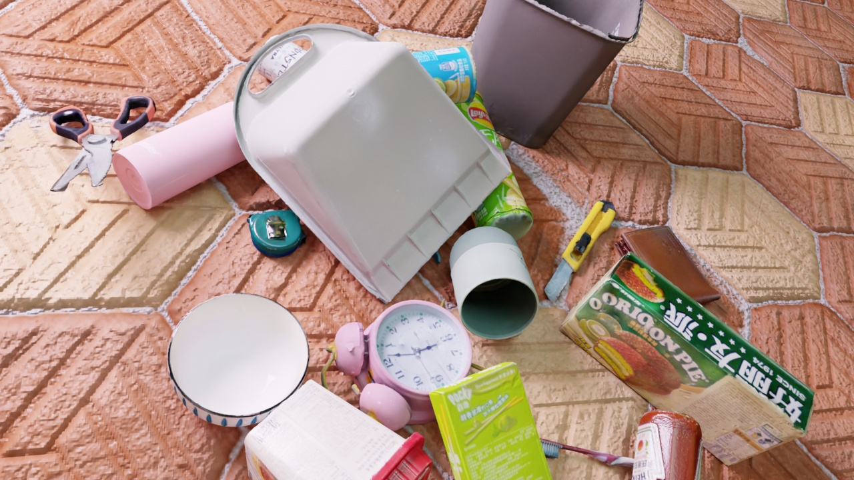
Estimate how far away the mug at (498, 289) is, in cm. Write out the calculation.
Edge pixels: (494, 227), (494, 339)
Physical size across the view ≈ 12.3 cm
Apparent size = 339 - 227 = 112 px
Focal length ≈ 610 px
Distance from the camera = focal length × physical size / apparent size = 610 × 12.3 / 112 = 67.0 cm
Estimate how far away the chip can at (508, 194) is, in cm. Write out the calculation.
Edge pixels: (457, 103), (516, 240)
Physical size across the view ≈ 19.1 cm
Apparent size = √((516 - 457)² + (240 - 103)²) = 149 px
Distance from the camera = focal length × physical size / apparent size = 610 × 19.1 / 149 = 78.2 cm
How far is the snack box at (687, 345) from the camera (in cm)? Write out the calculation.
Edge pixels: (596, 283), (793, 440)
Physical size across the view ≈ 27.5 cm
Apparent size = √((793 - 596)² + (440 - 283)²) = 252 px
Distance from the camera = focal length × physical size / apparent size = 610 × 27.5 / 252 = 66.6 cm
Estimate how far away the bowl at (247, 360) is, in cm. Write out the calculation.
Edge pixels: (167, 360), (309, 360)
Physical size across the view ≈ 12.6 cm
Apparent size = 309 - 167 = 142 px
Distance from the camera = focal length × physical size / apparent size = 610 × 12.6 / 142 = 54.1 cm
